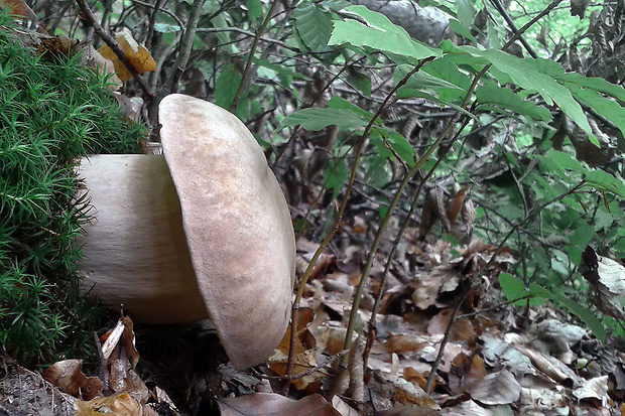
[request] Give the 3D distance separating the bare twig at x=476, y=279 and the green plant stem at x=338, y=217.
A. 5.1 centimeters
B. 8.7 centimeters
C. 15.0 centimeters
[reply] C.
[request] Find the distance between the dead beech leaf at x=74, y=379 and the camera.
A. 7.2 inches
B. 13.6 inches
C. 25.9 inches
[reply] B.
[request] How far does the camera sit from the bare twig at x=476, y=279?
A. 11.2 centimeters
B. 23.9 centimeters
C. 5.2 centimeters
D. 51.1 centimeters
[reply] D.
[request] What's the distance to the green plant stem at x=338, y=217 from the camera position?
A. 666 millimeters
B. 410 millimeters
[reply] B.
